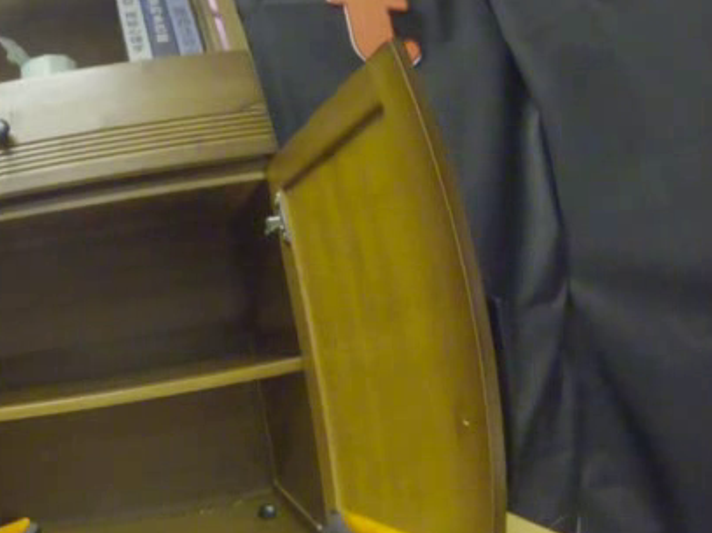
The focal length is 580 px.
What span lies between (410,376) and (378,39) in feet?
3.27

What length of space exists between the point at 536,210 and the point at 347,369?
0.81 m

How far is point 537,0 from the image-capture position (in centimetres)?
115.5

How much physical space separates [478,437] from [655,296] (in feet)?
2.80

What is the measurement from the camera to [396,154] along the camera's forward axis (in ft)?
1.18

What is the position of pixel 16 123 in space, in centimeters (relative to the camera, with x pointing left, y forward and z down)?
(32.5, 46.4, -17.1)

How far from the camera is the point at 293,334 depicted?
636mm

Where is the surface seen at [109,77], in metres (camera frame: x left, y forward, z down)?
(0.243, 0.513, -0.230)

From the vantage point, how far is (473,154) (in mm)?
1141

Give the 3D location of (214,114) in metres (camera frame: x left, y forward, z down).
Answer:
(0.140, 0.554, -0.183)

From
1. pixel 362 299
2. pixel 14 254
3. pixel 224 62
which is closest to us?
pixel 362 299

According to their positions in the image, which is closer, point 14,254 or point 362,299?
point 362,299

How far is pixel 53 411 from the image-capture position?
493 millimetres

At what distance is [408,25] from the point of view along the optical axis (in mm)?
1200

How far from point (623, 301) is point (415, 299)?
860 millimetres

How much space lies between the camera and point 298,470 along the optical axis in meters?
0.76

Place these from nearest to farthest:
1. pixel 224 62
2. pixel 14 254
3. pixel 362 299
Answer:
1. pixel 362 299
2. pixel 224 62
3. pixel 14 254

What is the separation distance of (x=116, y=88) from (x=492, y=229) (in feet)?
2.65

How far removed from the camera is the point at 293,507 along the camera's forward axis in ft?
2.68

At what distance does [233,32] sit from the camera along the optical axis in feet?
2.01

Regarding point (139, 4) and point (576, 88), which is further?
point (576, 88)

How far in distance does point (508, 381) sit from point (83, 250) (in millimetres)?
841

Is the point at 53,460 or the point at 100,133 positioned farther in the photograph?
the point at 53,460
